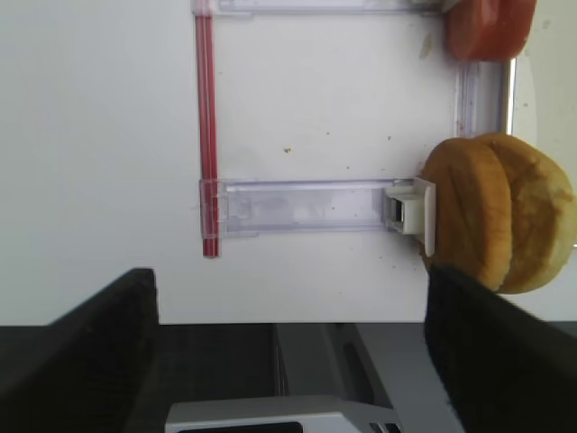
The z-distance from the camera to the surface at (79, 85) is 27.9 centimetres.
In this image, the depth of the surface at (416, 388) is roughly 52.4 centimetres.
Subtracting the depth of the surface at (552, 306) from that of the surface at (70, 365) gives -23.3 centimetres.
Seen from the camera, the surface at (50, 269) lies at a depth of 29.5 centimetres.
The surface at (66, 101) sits 28.0 centimetres from the camera.
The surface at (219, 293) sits 30.1 centimetres from the camera.
